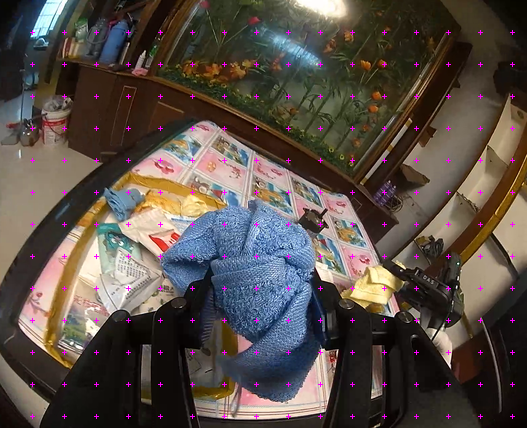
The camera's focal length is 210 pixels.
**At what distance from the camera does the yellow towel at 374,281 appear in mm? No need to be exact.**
298 mm

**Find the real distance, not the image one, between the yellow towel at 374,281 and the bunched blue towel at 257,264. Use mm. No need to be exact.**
301 mm

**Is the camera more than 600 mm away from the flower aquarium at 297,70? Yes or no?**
Yes

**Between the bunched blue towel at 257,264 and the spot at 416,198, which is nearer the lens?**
The bunched blue towel at 257,264

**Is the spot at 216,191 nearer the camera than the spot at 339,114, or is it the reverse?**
The spot at 216,191

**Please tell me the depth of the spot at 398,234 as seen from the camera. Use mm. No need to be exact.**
1644 mm

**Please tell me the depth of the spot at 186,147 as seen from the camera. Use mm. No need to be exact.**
496 mm

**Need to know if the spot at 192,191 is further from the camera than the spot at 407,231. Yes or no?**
No

